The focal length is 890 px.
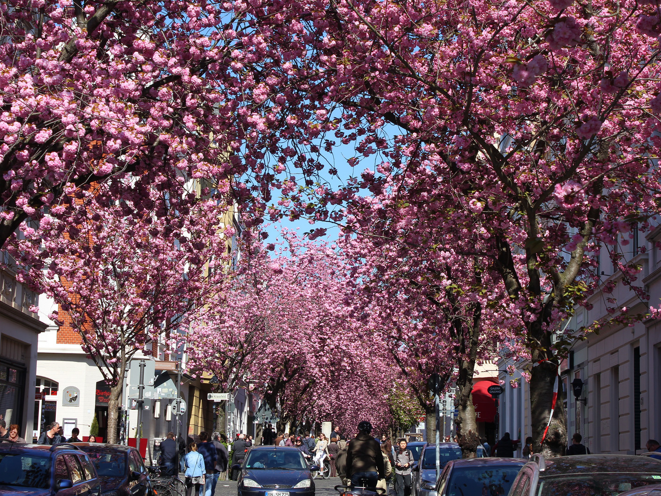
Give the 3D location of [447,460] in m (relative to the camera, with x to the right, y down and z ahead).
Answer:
(2.82, 5.14, 21.62)

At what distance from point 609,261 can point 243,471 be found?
11633mm

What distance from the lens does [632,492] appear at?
458cm

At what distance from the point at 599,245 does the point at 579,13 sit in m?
3.78

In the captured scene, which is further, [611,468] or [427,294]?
[427,294]

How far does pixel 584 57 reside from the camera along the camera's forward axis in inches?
411

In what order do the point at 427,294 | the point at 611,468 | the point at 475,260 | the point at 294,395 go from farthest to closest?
the point at 294,395 → the point at 427,294 → the point at 475,260 → the point at 611,468

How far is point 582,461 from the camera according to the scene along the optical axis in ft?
23.1

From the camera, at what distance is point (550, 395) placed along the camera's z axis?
1325 centimetres

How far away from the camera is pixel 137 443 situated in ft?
73.7

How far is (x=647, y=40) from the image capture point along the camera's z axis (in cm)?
1158

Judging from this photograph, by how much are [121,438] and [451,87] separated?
20259 millimetres

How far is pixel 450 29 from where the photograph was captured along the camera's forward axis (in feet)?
38.1

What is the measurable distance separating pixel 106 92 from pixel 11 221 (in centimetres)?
238

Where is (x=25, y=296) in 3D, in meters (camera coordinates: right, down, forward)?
(-9.13, 1.45, 26.65)

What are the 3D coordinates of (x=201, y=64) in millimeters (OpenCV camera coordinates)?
(-1689, -2405, 11711)

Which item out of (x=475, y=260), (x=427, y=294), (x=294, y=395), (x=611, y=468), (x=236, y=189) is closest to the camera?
(x=611, y=468)

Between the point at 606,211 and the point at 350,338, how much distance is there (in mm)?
32969

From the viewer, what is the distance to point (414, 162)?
1354 cm

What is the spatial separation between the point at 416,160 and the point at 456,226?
1.18 metres

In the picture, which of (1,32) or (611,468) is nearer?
(611,468)

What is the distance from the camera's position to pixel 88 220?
13621 millimetres
